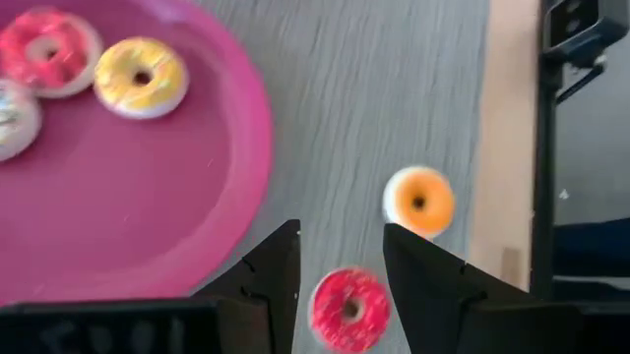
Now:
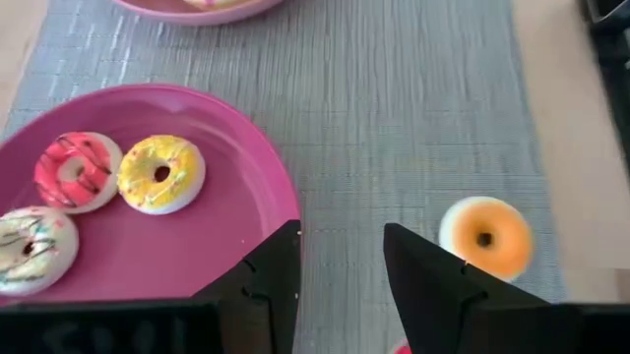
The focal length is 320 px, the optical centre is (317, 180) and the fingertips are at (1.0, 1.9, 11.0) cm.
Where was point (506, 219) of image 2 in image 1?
[438, 188]
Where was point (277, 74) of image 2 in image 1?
[273, 9]
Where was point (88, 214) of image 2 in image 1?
[53, 100]
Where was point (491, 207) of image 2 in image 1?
[429, 177]
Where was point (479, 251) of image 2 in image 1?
[413, 212]
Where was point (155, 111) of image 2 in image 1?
[144, 12]
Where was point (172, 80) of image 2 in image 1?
out of view
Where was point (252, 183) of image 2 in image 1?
[230, 111]
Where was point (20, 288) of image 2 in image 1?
out of view
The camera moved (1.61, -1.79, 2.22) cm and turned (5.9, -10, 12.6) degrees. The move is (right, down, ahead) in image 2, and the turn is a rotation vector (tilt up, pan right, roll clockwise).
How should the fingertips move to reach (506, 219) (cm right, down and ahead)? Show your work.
Same point in image 1: (438, 188)
Lens distortion: small
Without the rotation = (438, 188) rotated by (-5.9, 10, -12.6) degrees = (510, 187)
Disparity in y = 187 - 219 = -32 px
Pixels from centre = 187 - 180 = 7 px
Depth = (focal length * move down - pixels from centre * move ahead) / disparity = (320 * (-1.79) - 7 * 2.22) / (-32) = (-572.8 - 15.54) / (-32) = -588.34 / (-32) = 18.4 cm
Right of the camera = (x - centre x) * depth / focal length = (506 - 317) * 18.4 / 320 = 10.9 cm
Down from the camera = (y - centre y) * depth / focal length = (219 - 180) * 18.4 / 320 = 2.2 cm
From the fingertips = (right, down, depth) - fingertips = (10.9, 2.2, 18.4) - (1.0, 1.9, 11.0) = (9.9, 0.3, 7.4) cm
Between the fingers? no
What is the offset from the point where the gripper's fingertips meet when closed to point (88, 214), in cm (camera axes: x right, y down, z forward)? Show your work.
Same point in image 1: (53, 100)
Lens distortion: small
Without the rotation = (53, 100) rotated by (-5.9, 10, -12.6) degrees = (132, 187)
Disparity in x = 132 - 88 = 44 px
Pixels from centre = 132 - 317 = -185 px
Depth = (focal length * move right - pixels from centre * move ahead) / disparity = (320 * 1.61 - (-185) * 2.22) / 44 = (515.2 - (-410.7)) / 44 = 925.9 / 44 = 21.0 cm
Right of the camera ~ -15.3 cm
Down from the camera ~ 2.3 cm
From the fingertips = (right, down, depth) - fingertips = (-15.3, 2.3, 21.0) - (1.0, 1.9, 11.0) = (-16.3, 0.4, 10.0) cm
Between the fingers? no
